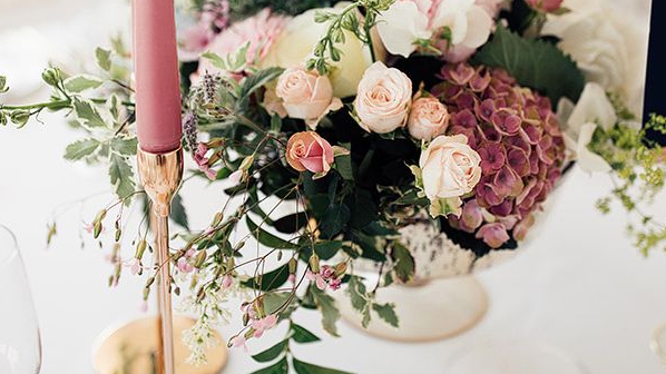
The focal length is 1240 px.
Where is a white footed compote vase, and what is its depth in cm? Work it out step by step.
Location: (429, 287)
Edge pixels: (344, 318), (538, 225)
Apparent size = sqrt((538 - 344)^2 + (318 - 225)^2) = 215 px
Physical size: about 15.7 cm
Depth = focal length * physical size / apparent size = 1240 * 15.7 / 215 = 90.5 cm
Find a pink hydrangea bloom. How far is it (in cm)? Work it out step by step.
Location: (502, 149)
Edge pixels: (485, 67), (520, 238)
Apparent size = sqrt((520 - 485)^2 + (238 - 67)^2) = 175 px
Physical size: about 11.1 cm
Depth = focal length * physical size / apparent size = 1240 * 11.1 / 175 = 78.7 cm
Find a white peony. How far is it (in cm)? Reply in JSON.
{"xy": [595, 33], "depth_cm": 88.1}
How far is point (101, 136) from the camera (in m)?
0.78
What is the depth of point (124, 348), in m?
0.88
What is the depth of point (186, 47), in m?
0.91
